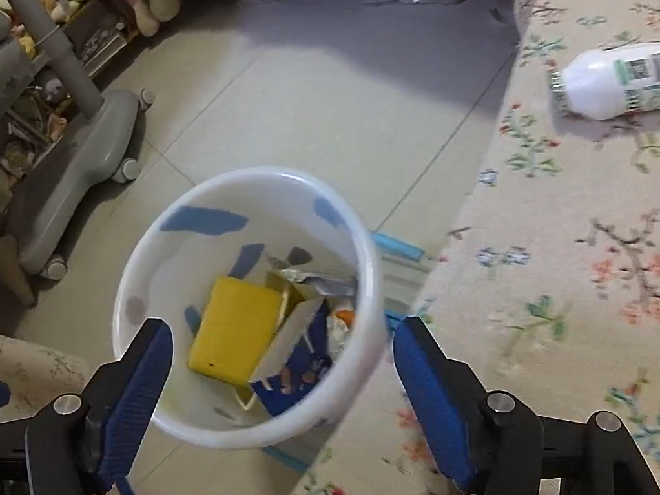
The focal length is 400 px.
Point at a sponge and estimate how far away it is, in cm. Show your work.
Pixel: (240, 320)
Edges: (202, 319), (269, 343)
Size in the image = sqrt((269 - 202)**2 + (343 - 319)**2) = 71 px
True size ~ 5.8 cm
Depth = focal length * true size / size in the image = 400 * 5.8 / 71 = 32.7 cm
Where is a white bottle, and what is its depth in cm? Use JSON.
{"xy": [588, 77], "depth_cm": 14.8}
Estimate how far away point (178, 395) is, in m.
0.260
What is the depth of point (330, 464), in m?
0.154
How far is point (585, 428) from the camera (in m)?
0.062
